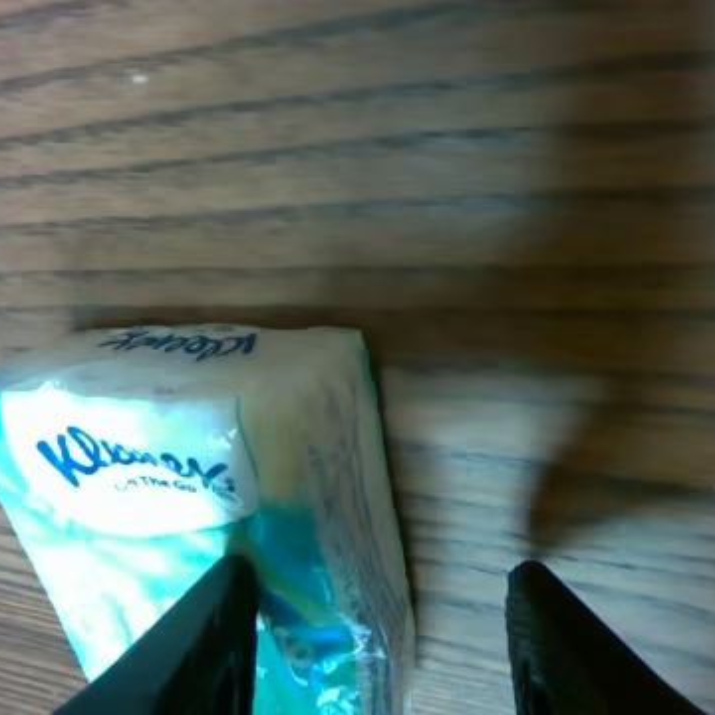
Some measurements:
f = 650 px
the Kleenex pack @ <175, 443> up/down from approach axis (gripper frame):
Up by 28 mm.
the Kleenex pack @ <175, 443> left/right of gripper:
Left.
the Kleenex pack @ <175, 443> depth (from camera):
79 mm.
